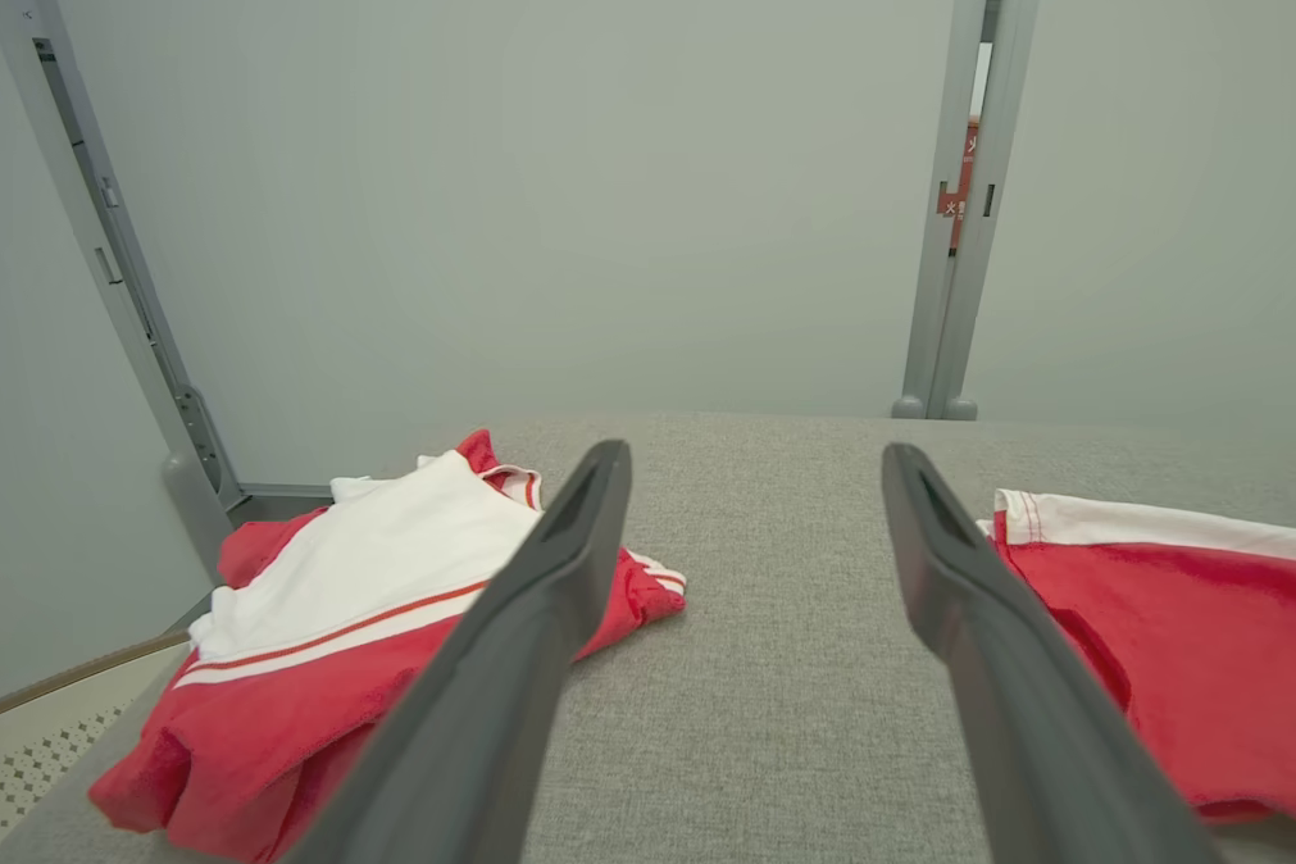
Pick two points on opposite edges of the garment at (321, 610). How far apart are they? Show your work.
True size ≈ 16.8 cm
Opposite edges: (159, 827), (437, 457)
Apparent size = √((437 - 159)² + (827 - 457)²) = 463 px
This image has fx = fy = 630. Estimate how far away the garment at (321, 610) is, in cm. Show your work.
Distance from the camera = focal length · true size / apparent size = 630 · 16.8 / 463 = 22.9 cm
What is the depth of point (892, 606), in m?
0.282
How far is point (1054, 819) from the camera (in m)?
0.053
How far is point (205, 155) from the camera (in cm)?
68.6
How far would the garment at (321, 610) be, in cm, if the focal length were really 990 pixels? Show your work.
Distance from the camera = focal length · true size / apparent size = 990 · 16.8 / 463 = 35.9 cm
